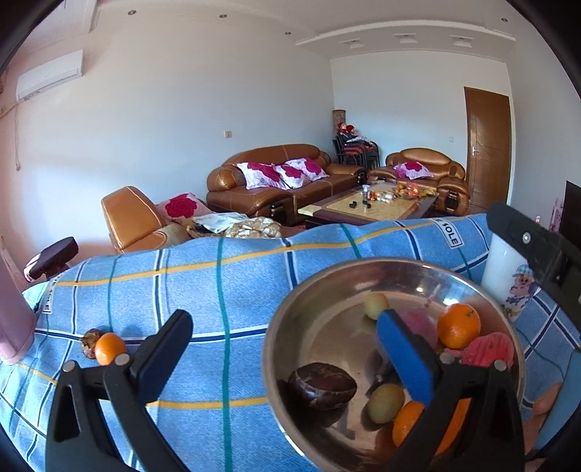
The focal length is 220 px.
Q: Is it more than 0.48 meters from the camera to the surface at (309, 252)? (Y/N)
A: N
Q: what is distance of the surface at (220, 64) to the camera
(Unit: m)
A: The surface at (220, 64) sits about 2.02 meters away.
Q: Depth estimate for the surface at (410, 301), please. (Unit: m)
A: Its depth is about 0.21 meters.
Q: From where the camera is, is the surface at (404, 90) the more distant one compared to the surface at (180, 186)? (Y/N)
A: Y
